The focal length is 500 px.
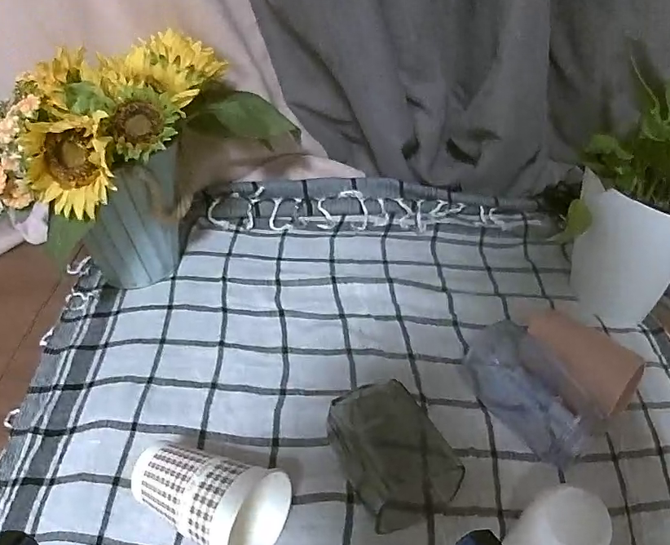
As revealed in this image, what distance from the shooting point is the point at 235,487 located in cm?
26.6

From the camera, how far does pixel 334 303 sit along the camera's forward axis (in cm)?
51.1

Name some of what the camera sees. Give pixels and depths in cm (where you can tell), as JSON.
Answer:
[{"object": "checked paper cup", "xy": [210, 494], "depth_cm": 26.5}, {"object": "pink cup", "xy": [585, 358], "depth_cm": 37.7}, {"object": "smoky square glass", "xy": [394, 454]}, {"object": "sunflower vase", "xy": [131, 239], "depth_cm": 49.3}, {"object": "bluish clear tumbler", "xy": [526, 387]}]

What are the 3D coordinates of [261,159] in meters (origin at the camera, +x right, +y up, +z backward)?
(-0.090, 0.148, -0.636)

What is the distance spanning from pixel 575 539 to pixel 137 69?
0.511m

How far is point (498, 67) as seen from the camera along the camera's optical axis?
1.604ft

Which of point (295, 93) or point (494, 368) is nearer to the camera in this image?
point (494, 368)

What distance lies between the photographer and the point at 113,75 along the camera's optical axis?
0.395 metres

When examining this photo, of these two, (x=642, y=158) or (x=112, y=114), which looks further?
(x=642, y=158)

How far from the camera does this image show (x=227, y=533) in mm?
247

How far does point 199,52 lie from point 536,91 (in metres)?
0.355

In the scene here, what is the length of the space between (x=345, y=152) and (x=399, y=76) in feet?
0.493

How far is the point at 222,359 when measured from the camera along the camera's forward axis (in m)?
0.444

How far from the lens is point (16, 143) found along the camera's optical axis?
0.344m

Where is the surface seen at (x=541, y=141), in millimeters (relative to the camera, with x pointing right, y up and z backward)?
(256, 171, -571)

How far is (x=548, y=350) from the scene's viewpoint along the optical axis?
39.3 cm

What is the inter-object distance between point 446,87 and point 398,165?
0.388 feet

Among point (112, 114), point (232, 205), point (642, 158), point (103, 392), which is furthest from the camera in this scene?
point (232, 205)
